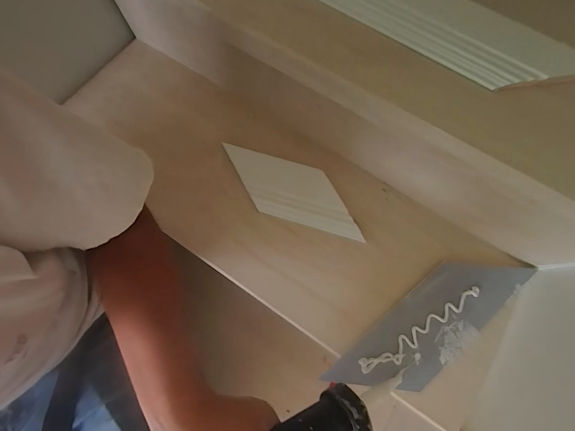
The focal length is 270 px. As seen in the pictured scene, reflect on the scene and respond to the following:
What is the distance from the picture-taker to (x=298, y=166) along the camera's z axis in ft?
1.51

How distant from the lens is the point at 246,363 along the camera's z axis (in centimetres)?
54.2

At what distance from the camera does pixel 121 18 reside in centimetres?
48.5

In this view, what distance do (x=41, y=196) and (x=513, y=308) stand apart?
570 mm

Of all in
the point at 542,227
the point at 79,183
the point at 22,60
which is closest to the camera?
the point at 79,183

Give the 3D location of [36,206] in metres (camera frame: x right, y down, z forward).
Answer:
(-0.167, -0.006, 0.181)

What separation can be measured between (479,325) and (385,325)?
13.4cm

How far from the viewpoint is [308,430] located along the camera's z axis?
0.27m

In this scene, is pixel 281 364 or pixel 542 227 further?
pixel 281 364

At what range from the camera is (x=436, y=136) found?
0.31 metres

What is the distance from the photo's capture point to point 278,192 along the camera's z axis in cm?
44.9

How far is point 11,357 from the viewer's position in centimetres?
22.3

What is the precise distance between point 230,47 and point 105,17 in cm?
27.2

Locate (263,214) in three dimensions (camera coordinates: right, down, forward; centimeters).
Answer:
(-3.9, -0.1, 44.6)

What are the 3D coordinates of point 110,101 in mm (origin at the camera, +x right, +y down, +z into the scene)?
(-329, -213, 507)

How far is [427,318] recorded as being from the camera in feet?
1.29

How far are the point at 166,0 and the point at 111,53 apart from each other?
261 mm

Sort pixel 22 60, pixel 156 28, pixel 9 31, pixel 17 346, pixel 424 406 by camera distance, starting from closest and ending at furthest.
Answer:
pixel 17 346
pixel 424 406
pixel 156 28
pixel 9 31
pixel 22 60

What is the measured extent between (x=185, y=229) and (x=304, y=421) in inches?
12.38

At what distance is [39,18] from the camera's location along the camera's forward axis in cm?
47.0

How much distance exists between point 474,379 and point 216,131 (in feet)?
1.83

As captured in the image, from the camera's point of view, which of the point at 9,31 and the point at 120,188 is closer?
the point at 120,188

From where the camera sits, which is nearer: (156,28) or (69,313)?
(69,313)
